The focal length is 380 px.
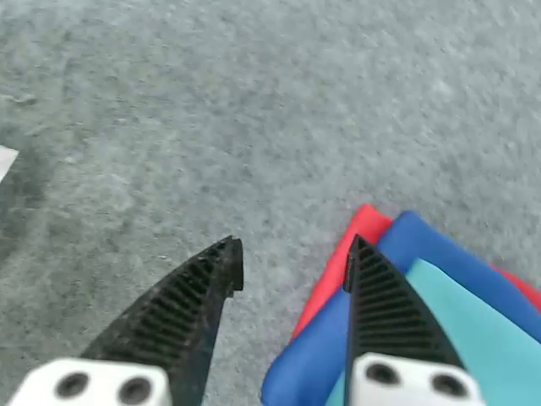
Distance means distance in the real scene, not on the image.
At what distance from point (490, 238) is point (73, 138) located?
0.299 m

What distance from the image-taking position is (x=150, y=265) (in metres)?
0.253

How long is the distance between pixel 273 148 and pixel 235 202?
4.4 centimetres

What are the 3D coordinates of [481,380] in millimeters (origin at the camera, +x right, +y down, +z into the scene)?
(118, 99, 209)

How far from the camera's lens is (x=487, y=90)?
0.904 feet

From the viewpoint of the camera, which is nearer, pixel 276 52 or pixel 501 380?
pixel 501 380

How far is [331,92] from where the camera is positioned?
0.851 feet

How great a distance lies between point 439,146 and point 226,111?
0.153 meters

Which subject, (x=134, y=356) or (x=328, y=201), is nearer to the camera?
(x=134, y=356)

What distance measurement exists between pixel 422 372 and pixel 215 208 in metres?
0.193

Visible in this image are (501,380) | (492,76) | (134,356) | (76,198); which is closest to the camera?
(134,356)

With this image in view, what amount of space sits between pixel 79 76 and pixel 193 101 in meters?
0.070

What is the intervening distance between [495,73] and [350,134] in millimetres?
116

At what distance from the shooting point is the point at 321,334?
0.233 m

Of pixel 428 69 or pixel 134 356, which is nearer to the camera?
pixel 134 356

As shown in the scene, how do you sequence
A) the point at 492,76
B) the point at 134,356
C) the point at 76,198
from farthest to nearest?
the point at 492,76, the point at 76,198, the point at 134,356

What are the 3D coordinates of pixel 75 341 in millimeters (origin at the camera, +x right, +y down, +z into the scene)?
(-124, 93, 251)

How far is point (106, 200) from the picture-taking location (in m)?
0.245

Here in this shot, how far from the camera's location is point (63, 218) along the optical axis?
243mm

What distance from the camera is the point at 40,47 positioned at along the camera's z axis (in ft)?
0.758

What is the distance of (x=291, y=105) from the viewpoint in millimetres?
256

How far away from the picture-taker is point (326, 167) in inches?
10.37

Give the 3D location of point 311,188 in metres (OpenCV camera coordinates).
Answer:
(0.032, -0.007, 0.263)
